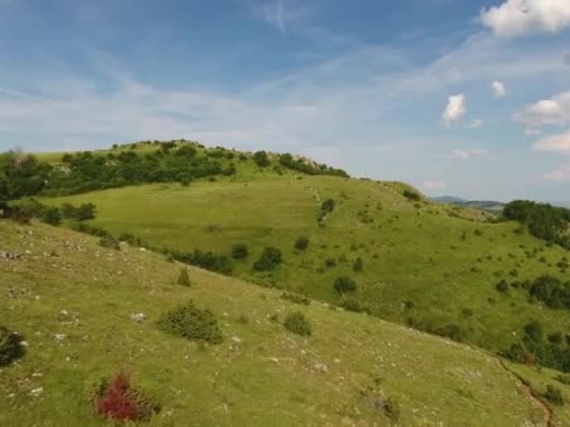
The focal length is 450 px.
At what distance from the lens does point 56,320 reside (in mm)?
17900

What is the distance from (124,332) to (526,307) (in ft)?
192

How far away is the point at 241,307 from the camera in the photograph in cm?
2664

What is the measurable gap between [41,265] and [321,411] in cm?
1639

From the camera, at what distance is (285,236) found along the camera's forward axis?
78116mm

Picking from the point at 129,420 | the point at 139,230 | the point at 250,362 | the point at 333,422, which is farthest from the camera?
the point at 139,230

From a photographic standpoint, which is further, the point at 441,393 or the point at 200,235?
the point at 200,235

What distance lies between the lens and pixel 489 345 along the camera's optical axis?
176ft

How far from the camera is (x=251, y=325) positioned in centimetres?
2391

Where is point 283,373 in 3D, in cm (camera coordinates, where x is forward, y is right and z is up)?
(1905, -7, -685)

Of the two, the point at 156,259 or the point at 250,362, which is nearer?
the point at 250,362

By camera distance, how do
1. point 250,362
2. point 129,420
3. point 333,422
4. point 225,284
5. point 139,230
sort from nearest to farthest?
1. point 129,420
2. point 333,422
3. point 250,362
4. point 225,284
5. point 139,230

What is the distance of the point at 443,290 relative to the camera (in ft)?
206

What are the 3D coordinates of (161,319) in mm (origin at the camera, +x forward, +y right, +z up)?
(20423, -5545, -4782)

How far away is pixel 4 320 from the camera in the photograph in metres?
16.7

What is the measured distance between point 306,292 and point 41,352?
50.5m

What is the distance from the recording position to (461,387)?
24.1m

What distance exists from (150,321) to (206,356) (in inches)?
139

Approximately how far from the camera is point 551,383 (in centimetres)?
3022

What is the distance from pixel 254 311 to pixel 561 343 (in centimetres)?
4834

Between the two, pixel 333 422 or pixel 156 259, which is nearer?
pixel 333 422

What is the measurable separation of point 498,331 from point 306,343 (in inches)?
1680

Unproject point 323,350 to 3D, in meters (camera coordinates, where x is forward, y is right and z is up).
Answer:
(23.42, 2.02, -7.21)
